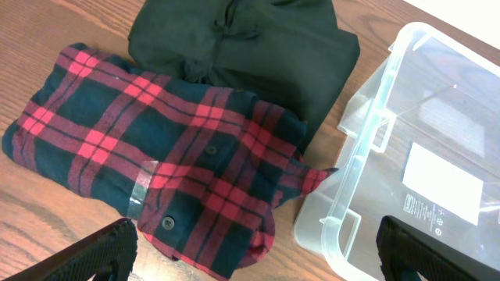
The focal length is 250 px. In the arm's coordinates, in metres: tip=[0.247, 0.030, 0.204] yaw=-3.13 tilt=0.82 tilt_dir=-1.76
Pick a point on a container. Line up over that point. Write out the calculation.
Container: at (417, 175)
Where the gripper would land: (217, 230)
Gap right in the picture ≈ 0.287 m
Gap up in the picture ≈ 0.076 m
Picture right, in the arm's axes = (cos(yaw), sin(yaw)) = (cos(-3.13), sin(-3.13)) = (-1.000, -0.012)
Picture up, in the arm's axes = (-sin(yaw), cos(yaw)) = (0.012, -1.000)
Move = gap right × picture right + gap up × picture up = 0.287 × (-1.000, -0.012) + 0.076 × (0.012, -1.000) = (-0.286, -0.079) m
Target = tip + move = (0.247, 0.030) + (-0.286, -0.079) = (-0.039, -0.049) m
Distance to move = √((-0.286)² + (-0.079)²) = 0.297 m
Lined up before moving (within 0.02 m)? 0.297 ≥ 0.02, so no
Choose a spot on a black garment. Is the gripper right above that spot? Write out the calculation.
Black garment: at (266, 47)
Where the gripper would land: (217, 230)
Gap right in the picture ≈ 0.054 m
Gap up in the picture ≈ 0.222 m
Picture right, in the arm's axes = (cos(yaw), sin(yaw)) = (cos(-3.13), sin(-3.13)) = (-1.000, -0.012)
Picture up, in the arm's axes = (-sin(yaw), cos(yaw)) = (0.012, -1.000)
Move = gap right × picture right + gap up × picture up = 0.054 × (-1.000, -0.012) + 0.222 × (0.012, -1.000) = (-0.051, -0.223) m
Target = tip + move = (0.247, 0.030) + (-0.051, -0.223) = (0.196, -0.193) m
Distance to move = √((-0.051)² + (-0.223)²) = 0.229 m
Lined up (within 0.02 m)? 0.229 ≥ 0.02, so no
